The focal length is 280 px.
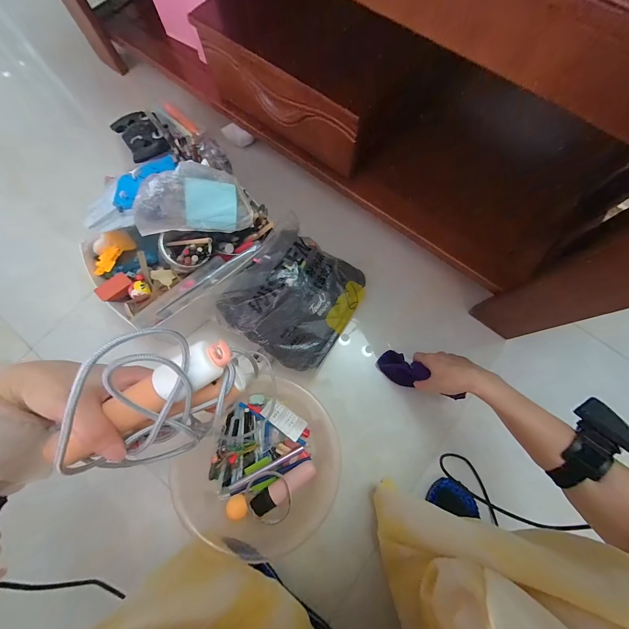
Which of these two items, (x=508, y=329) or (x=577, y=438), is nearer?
(x=577, y=438)

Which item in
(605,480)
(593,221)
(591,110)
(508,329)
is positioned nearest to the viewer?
(591,110)

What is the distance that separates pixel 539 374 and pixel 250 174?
1.051 m

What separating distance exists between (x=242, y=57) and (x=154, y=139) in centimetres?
26.0

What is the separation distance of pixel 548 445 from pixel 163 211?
0.609 m

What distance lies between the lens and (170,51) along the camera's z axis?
77.9 centimetres

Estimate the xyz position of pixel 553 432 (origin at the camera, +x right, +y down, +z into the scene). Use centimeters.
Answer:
(29.5, 14.5, 34.1)

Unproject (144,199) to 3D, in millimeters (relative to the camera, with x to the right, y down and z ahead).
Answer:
(-250, -169, 407)

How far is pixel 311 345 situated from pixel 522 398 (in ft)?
1.057

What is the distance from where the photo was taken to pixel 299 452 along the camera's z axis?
21.08 inches

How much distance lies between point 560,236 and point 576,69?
9.64 inches

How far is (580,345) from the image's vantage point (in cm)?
68.4

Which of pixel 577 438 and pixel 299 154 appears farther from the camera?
pixel 299 154

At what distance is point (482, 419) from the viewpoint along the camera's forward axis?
1.808 ft

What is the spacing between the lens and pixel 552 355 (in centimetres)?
76.2

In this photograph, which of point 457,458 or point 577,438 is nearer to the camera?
point 577,438

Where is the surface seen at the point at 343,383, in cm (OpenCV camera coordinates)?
(6.3, 14.9, 59.5)

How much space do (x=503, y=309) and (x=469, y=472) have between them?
335mm

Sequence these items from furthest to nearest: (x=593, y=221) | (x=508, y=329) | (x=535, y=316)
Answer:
(x=508, y=329), (x=535, y=316), (x=593, y=221)

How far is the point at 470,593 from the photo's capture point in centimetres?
22.9

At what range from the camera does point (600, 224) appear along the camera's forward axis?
1.170 ft

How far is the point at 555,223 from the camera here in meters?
0.420

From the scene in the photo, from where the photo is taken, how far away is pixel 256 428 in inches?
21.77
